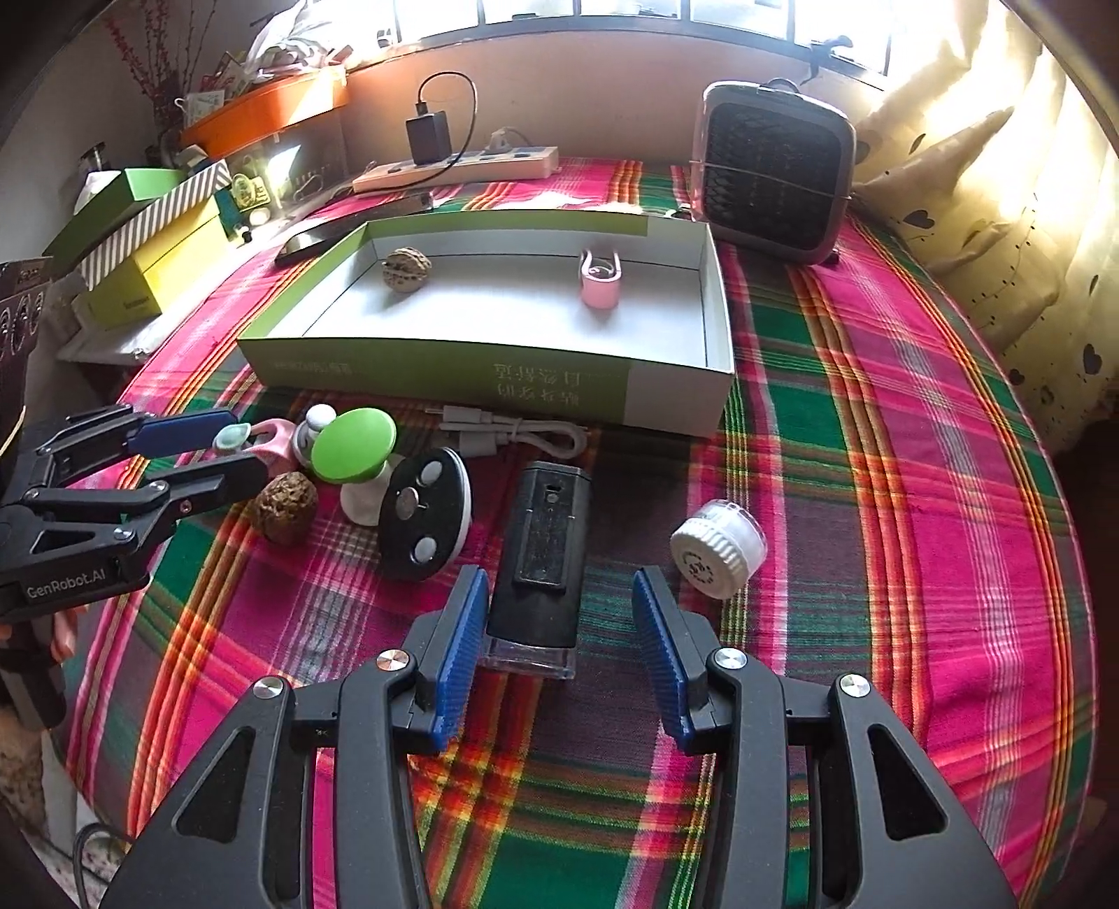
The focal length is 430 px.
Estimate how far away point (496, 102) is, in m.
0.44
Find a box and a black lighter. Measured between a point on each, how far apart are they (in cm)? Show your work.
Box: pixel (526, 361), depth ≈ 15.2 cm
Black lighter: pixel (538, 588), depth ≈ 10.8 cm
Gap across the image ≈ 7.0 cm
Depth gap = 15.2 − 10.8 = 4.4 cm
Total distance = √(gap across the image² + depth gap²) = √(7.0² + 4.4²) = 8.3 cm
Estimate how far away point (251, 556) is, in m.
0.14
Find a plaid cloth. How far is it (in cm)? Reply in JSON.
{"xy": [875, 440], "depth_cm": 16.3}
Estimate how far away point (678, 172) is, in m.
0.41
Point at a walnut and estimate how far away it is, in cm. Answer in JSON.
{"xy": [285, 506], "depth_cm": 13.3}
